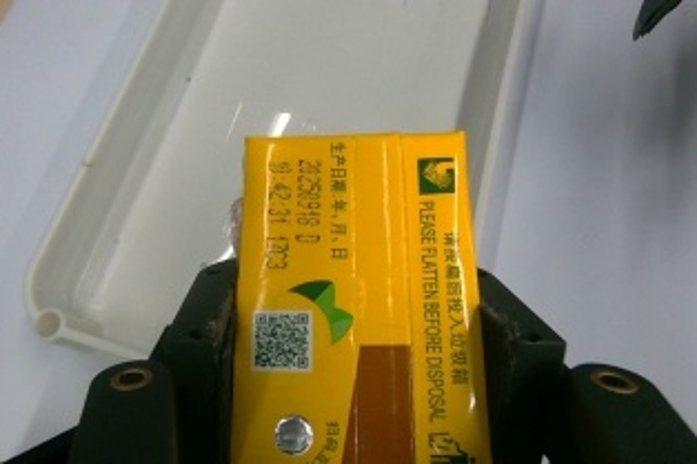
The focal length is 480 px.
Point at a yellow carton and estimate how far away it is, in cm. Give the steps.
Location: (360, 431)
Edge pixels: (238, 324), (478, 324)
Apparent span = 478 - 238 = 240 px
Physical span ≈ 4.2 cm
Distance = focal length · physical span / apparent span = 480 · 4.2 / 240 = 8.4 cm
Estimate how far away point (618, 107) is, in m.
0.275
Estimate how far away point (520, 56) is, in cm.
29.2
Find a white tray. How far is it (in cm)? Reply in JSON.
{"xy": [256, 67], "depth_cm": 30.8}
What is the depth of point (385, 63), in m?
0.301
